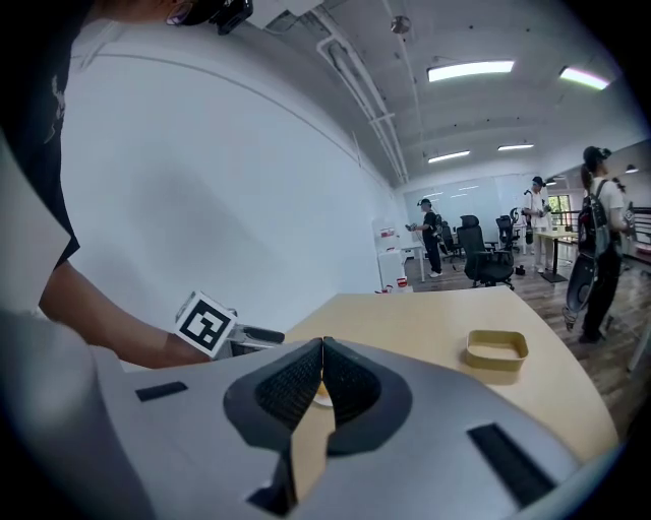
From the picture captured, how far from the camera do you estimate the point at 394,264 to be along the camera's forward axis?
1830 millimetres

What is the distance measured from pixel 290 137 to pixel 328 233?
2.242 feet

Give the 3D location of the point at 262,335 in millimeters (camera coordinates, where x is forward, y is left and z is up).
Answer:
(281, 128, -152)

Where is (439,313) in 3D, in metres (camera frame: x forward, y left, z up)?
(0.518, -0.458, -0.211)

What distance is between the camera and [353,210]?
58.03 inches

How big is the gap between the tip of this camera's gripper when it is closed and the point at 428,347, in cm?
45.2

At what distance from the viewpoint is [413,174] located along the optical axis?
13.137 ft

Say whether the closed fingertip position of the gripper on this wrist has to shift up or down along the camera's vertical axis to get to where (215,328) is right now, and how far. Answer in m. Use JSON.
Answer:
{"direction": "down", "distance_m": 0.037}

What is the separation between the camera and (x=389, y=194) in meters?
3.55

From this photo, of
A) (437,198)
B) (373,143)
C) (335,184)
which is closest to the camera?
(335,184)

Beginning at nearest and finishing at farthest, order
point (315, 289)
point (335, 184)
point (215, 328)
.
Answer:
point (215, 328), point (315, 289), point (335, 184)

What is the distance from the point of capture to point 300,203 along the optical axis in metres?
0.84

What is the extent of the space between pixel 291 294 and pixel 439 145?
549.7cm

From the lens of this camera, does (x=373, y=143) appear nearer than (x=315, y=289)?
No

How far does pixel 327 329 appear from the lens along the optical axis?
61.8cm

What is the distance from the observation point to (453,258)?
11.934 feet

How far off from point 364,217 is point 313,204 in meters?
0.96

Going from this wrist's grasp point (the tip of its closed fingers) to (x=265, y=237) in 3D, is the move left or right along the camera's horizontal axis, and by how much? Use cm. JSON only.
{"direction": "left", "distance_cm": 25.2}

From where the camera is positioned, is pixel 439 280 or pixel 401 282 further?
pixel 439 280

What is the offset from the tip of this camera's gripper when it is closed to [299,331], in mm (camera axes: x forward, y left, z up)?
(531, 110, -259)

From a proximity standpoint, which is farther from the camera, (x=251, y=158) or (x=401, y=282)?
(x=401, y=282)

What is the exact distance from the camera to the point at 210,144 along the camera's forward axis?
424 mm

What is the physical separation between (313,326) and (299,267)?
30.1 centimetres

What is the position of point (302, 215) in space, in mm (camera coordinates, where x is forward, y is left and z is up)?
(848, 133, 257)

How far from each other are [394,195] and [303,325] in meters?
4.96

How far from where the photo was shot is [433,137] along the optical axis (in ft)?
9.71

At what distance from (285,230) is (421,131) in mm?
4565
